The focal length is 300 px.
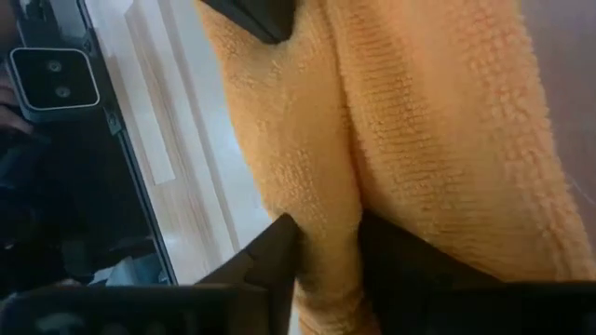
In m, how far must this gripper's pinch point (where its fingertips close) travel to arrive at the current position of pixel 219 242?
0.091

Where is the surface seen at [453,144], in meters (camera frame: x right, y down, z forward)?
(0.038, -0.006, 0.074)

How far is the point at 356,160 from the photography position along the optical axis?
8.9cm

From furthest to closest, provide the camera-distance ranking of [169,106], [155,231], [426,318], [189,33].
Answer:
[155,231] → [169,106] → [189,33] → [426,318]

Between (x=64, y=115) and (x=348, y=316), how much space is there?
23.4 cm

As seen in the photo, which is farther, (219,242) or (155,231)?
(155,231)

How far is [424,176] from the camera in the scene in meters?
0.079

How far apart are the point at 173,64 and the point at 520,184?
0.165 meters

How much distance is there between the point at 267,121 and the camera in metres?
0.090

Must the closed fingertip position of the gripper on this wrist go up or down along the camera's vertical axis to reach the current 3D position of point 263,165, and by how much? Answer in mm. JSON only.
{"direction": "up", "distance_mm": 20}

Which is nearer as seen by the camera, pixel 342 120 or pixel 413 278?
pixel 413 278

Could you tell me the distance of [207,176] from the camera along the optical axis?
0.168 meters

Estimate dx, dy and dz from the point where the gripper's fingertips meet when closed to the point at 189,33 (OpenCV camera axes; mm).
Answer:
(-65, -86, 40)

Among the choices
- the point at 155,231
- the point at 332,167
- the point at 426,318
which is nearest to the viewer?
the point at 426,318

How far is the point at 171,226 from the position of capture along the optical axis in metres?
0.211

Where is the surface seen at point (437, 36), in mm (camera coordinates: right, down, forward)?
(33, -31, 71)

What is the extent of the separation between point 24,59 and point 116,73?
0.188ft

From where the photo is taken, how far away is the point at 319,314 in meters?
0.091

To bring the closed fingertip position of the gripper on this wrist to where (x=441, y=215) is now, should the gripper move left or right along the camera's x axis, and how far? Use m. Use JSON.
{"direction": "right", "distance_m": 0.026}

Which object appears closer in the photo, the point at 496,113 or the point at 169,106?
the point at 496,113

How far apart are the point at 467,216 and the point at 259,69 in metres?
0.070

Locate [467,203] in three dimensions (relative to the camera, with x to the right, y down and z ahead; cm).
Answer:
(4.2, 0.9, 7.4)

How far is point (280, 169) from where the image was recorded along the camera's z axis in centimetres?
9.0

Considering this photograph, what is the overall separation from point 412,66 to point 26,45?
10.11 inches

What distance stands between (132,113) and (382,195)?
192 mm

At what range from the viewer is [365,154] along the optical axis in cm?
8.6

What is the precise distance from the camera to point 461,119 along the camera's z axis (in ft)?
0.235
